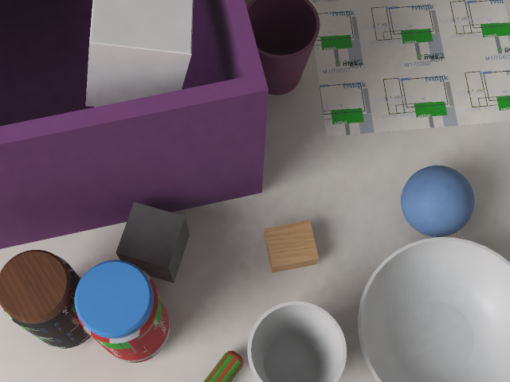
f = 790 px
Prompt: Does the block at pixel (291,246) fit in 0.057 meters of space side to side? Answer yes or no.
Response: Yes

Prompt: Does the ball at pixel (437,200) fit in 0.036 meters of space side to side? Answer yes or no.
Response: No

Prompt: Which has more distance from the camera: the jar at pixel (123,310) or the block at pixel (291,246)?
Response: The farther one is the block.

